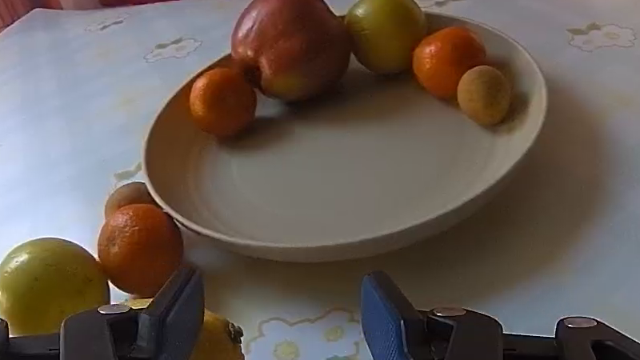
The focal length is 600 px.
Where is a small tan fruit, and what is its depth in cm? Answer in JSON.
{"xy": [483, 95], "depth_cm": 26.6}
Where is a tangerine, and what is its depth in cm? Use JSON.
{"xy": [138, 247], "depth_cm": 22.9}
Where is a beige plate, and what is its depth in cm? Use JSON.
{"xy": [355, 202], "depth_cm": 25.8}
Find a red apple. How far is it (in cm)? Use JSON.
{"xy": [293, 46], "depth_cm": 30.4}
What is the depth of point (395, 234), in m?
0.206
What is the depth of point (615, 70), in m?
0.294
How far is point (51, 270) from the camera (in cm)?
21.0
